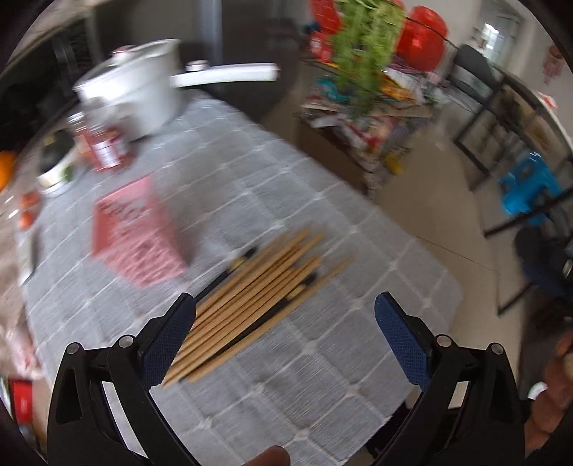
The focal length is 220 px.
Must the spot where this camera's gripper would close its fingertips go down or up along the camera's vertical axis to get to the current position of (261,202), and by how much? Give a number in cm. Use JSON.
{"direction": "up", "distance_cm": 7.9}

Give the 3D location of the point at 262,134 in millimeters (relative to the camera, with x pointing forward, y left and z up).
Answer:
(377, 43, 183)

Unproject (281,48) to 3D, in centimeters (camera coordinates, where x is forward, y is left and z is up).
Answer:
(73.6, 2.0, 83.8)

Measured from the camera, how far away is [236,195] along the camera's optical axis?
306 mm

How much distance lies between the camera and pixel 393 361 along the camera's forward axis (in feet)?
0.65

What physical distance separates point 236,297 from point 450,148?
1.56 meters

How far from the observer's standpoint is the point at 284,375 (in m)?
0.19

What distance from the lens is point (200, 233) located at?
0.893 feet

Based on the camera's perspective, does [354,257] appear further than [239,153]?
No

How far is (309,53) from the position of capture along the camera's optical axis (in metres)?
0.42

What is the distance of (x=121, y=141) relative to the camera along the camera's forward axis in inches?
10.96

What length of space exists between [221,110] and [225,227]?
302mm

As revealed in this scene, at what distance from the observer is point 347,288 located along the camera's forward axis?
0.24 metres

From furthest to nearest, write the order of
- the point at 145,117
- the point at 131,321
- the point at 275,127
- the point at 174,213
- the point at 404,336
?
the point at 275,127, the point at 145,117, the point at 174,213, the point at 131,321, the point at 404,336

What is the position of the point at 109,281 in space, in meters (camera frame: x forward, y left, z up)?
(0.223, 0.240, -0.063)

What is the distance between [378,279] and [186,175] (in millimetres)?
319

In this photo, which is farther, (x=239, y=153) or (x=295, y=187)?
(x=239, y=153)

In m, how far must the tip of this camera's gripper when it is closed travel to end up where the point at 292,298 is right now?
0.11

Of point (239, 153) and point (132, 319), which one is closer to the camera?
point (132, 319)

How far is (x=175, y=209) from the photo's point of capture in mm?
288

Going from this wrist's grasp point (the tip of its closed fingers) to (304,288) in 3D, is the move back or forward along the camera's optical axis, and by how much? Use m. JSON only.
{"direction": "forward", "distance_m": 0.112}

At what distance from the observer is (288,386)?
0.19 m

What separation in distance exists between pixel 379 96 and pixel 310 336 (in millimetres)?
431

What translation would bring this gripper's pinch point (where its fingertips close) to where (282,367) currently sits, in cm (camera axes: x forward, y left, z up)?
(6.6, 0.4, -10.2)

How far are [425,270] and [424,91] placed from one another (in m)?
0.42

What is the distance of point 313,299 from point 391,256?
4.73 inches

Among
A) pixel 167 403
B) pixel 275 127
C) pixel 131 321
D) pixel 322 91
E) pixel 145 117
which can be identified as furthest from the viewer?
pixel 275 127
